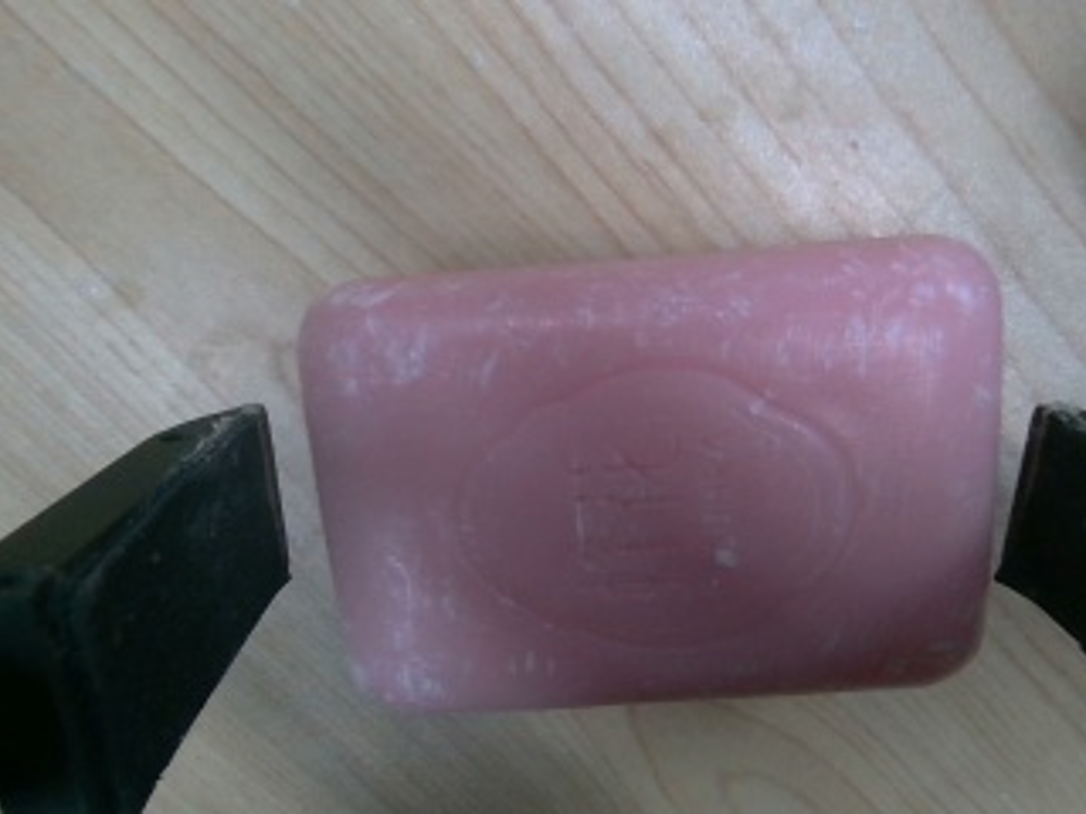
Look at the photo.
how wide the pink soap bar is? Answer in a sentence.
Answer: The pink soap bar is roughly 7 cm across.
Depth to the pink soap bar, please. Answer in a sentence.
Answer: The pink soap bar is at a depth of 7 cm.
